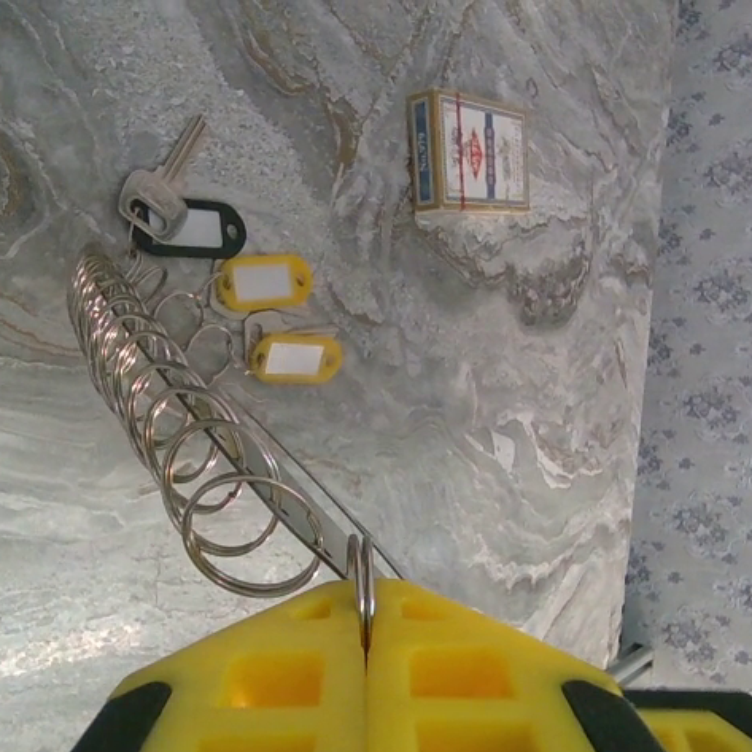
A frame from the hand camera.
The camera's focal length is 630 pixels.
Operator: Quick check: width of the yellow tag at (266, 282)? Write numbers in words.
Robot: Two centimetres.
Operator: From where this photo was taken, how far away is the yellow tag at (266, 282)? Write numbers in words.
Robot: Twenty-six centimetres.
